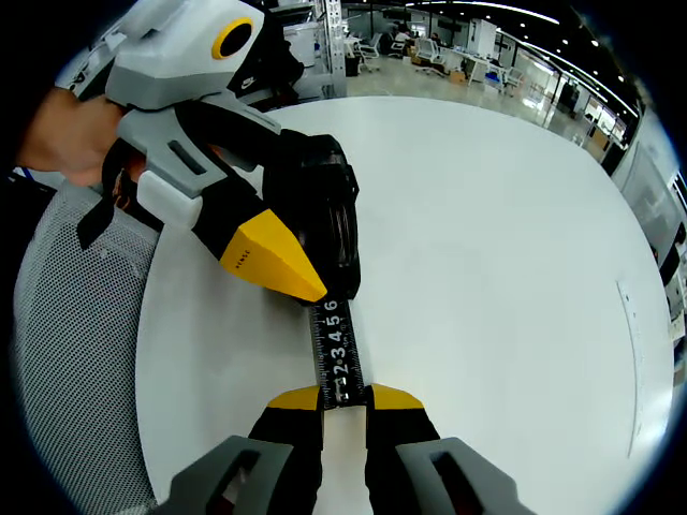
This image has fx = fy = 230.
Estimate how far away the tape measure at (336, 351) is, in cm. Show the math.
Real size ~ 2.2 cm
Endpoints: (315, 356), (356, 348)
Size in pixels = sqrt((356 - 315)**2 + (356 - 348)**2) = 42 px
Depth = focal length * real size / size in pixels = 230 * 2.2 / 42 = 12.0 cm
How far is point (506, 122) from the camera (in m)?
0.293
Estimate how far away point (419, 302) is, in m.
0.145
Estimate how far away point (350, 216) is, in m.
0.119
